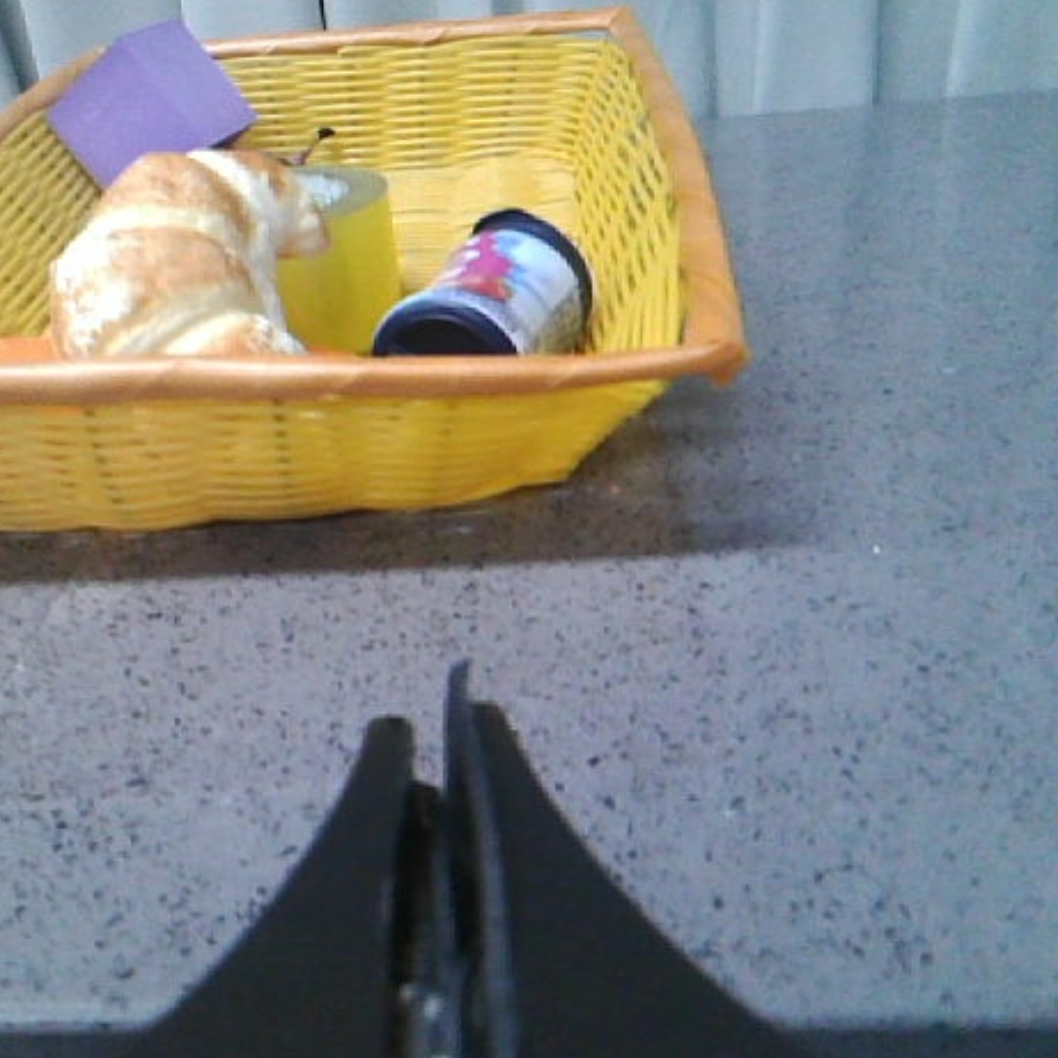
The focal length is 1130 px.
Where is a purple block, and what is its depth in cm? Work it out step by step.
Location: (157, 92)
Edges: (78, 159), (213, 60)
Size in the image = sqrt((213 - 78)^2 + (159 - 60)^2) = 167 px
Physical size: about 7.9 cm
Depth = focal length * physical size / size in the image = 1130 * 7.9 / 167 = 53.5 cm
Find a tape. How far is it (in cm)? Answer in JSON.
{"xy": [345, 288], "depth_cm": 38.3}
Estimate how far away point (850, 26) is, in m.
0.69
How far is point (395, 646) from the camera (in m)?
0.27
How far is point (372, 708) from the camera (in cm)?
24.8
